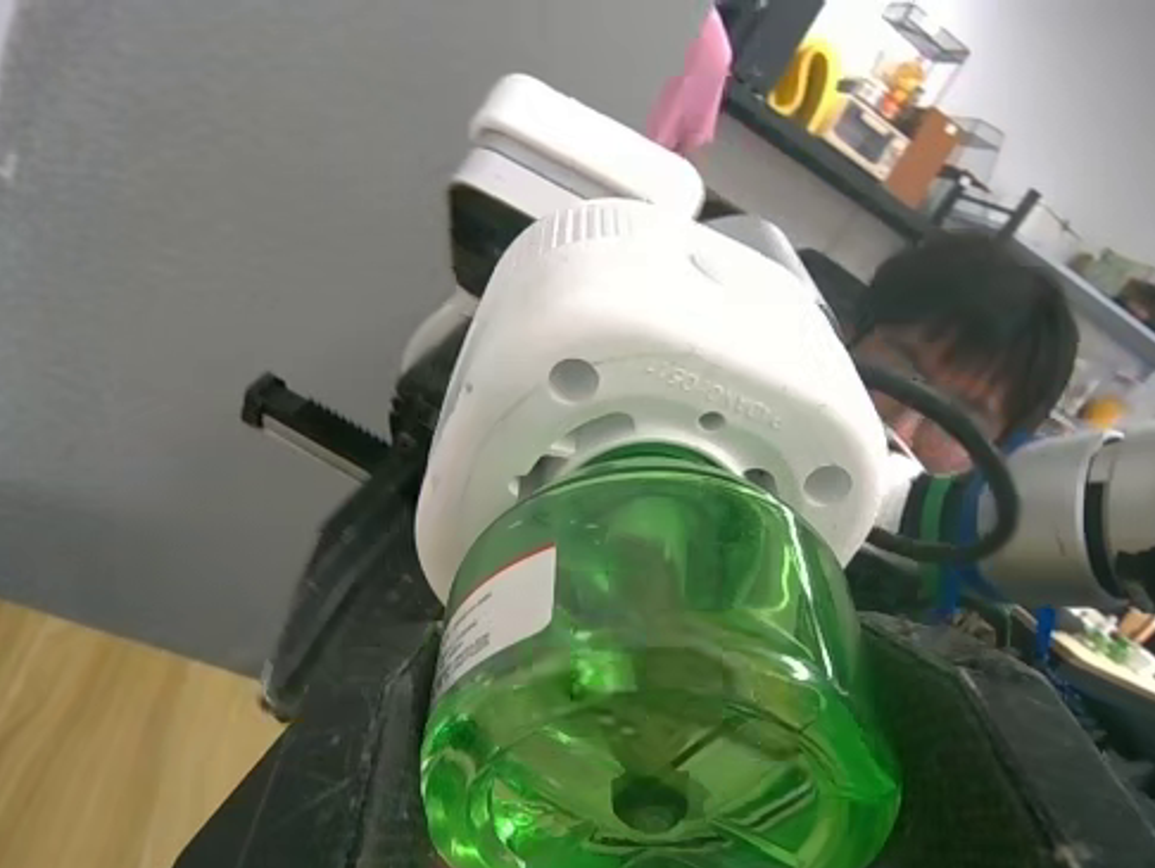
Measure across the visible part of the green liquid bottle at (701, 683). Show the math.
Real span ≈ 3.9 cm
Opposite edges: (423, 757), (857, 642)
Span in the image = √((857 - 423)² + (757 - 642)²) = 449 px
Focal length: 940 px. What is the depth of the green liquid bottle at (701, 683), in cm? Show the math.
Distance = focal length × real span / span in the image = 940 × 3.9 / 449 = 8.2 cm
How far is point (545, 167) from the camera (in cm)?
17.2
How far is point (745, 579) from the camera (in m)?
0.08
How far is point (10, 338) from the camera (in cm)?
65.2
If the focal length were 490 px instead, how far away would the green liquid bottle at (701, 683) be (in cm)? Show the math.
Distance = focal length × real span / span in the image = 490 × 3.9 / 449 = 4.3 cm
